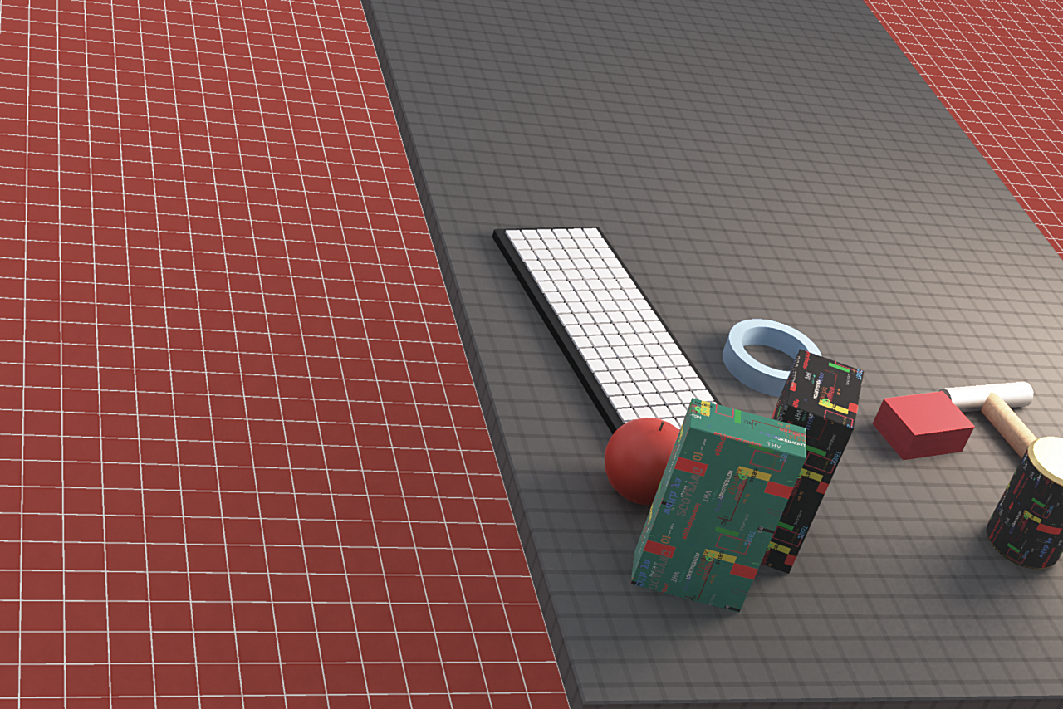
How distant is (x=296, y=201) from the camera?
11.018ft

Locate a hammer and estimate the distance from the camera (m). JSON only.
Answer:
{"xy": [998, 408], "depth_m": 1.820}

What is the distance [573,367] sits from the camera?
1.732 metres

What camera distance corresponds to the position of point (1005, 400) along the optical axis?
6.054 feet

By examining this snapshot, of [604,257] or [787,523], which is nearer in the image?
[787,523]

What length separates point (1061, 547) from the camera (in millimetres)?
1643

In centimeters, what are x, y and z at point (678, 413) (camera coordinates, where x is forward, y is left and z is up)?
(169.0, -14.4, -5.8)

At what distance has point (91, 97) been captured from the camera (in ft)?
11.435

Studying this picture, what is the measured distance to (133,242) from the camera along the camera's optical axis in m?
3.126

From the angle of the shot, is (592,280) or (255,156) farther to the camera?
(255,156)

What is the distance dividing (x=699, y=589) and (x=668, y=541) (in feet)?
0.195

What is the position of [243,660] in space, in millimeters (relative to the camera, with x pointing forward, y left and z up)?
(2402, 401, -426)

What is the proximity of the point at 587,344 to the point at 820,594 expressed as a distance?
1.187 feet

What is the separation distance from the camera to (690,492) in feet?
4.716

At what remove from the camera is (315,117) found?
142.99 inches

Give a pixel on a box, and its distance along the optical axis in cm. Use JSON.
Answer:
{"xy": [717, 505], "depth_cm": 144.1}

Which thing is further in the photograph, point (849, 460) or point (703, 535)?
point (849, 460)

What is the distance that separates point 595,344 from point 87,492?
1136 millimetres

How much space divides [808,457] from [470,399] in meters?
1.538
